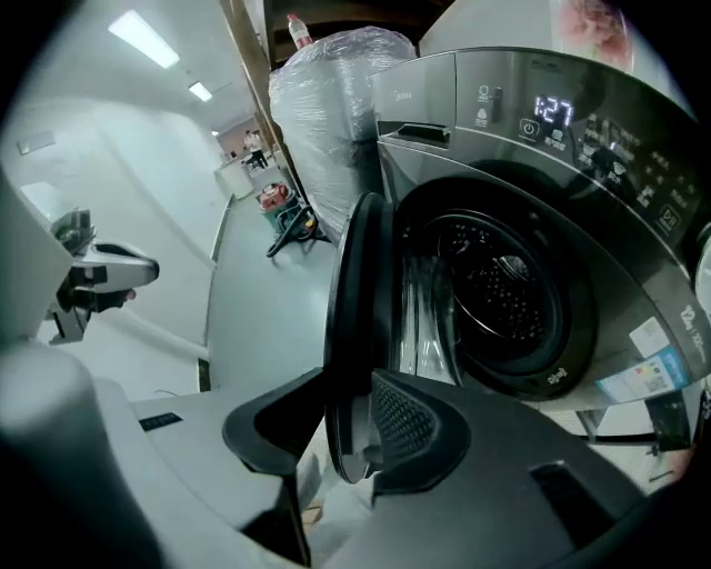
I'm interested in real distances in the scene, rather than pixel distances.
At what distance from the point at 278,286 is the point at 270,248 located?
39.7cm

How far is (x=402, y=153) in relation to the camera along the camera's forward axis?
24.6 centimetres

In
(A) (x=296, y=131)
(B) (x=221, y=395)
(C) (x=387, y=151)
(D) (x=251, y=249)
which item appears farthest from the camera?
(D) (x=251, y=249)

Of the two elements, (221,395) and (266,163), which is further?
(266,163)

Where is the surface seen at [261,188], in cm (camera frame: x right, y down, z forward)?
(-167.6, -170.3, 253.0)

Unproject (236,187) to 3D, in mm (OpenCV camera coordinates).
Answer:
(-2146, -1735, 2393)

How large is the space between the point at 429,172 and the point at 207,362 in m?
1.47

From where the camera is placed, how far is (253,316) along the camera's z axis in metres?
1.01

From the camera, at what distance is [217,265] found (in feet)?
4.79

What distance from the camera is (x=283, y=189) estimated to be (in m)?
1.10

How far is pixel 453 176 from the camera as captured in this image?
0.18m

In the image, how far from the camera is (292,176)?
1205 millimetres

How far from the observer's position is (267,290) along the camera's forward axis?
110.1 cm

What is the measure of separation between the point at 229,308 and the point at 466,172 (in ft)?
4.83

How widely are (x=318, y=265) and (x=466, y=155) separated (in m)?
1.04

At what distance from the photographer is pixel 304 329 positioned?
0.88 metres

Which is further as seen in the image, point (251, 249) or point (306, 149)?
point (251, 249)
